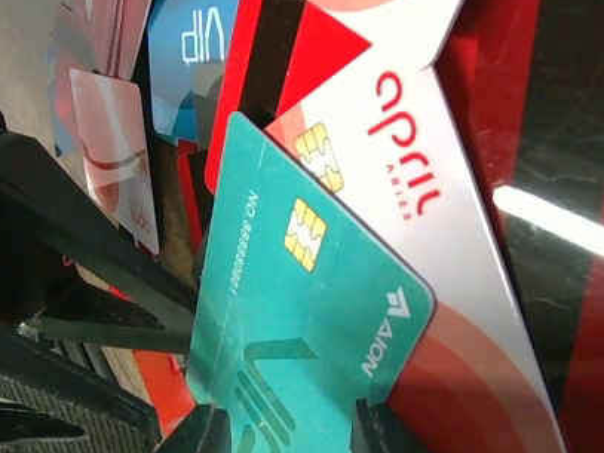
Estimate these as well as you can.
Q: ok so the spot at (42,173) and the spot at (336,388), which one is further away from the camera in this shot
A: The spot at (42,173).
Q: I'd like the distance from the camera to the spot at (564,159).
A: 0.063 m.
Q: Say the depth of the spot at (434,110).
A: 0.074 m.
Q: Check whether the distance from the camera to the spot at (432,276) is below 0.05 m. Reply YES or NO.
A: NO.
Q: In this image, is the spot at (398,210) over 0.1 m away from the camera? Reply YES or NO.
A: NO.
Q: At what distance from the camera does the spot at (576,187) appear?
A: 0.062 m.
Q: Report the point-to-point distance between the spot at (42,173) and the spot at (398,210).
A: 0.114 m.
